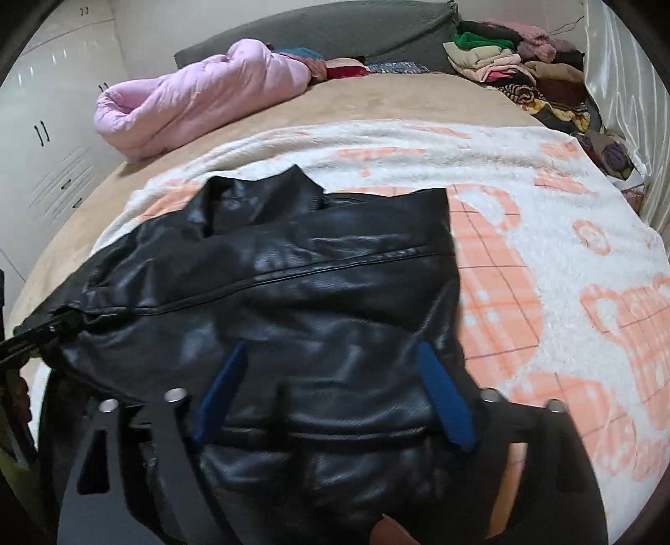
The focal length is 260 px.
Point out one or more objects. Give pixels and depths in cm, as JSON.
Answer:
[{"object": "white-and-peach blanket", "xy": [545, 235], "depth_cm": 20.1}, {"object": "black jacket", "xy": [293, 294], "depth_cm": 16.0}]

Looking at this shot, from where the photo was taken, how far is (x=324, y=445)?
0.373ft

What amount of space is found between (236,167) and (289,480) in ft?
1.417

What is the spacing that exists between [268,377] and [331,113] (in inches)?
25.62

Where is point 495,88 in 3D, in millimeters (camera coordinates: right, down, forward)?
(848, -980, 871)

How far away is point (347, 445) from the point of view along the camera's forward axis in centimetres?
11.2

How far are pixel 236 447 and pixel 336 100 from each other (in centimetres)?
87.2

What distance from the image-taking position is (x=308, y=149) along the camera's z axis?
0.387 m

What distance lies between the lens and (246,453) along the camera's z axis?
11.4 cm

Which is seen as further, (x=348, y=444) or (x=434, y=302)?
(x=434, y=302)

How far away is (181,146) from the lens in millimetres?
722

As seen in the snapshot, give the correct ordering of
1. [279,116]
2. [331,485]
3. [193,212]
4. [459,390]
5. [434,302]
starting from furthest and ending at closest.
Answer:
1. [279,116]
2. [193,212]
3. [434,302]
4. [331,485]
5. [459,390]

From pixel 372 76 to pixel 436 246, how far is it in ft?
4.612

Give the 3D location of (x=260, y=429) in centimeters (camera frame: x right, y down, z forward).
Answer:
(-3.9, 8.2, 11.6)

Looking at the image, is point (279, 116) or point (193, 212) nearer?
point (193, 212)

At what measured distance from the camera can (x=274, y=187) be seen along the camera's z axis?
25.9 centimetres

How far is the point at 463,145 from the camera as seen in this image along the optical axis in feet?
1.114

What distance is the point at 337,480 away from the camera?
10.4 cm
